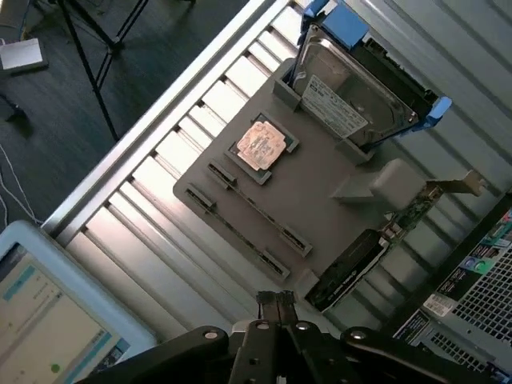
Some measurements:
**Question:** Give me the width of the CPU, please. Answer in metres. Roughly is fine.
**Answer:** approximately 0.04 metres

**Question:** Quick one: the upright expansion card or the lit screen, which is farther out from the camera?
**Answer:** the lit screen

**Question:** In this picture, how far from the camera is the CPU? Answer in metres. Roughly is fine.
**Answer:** approximately 0.34 metres

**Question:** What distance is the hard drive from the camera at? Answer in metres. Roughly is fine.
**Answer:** approximately 0.23 metres

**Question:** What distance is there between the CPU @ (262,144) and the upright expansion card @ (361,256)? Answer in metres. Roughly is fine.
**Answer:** approximately 0.15 metres

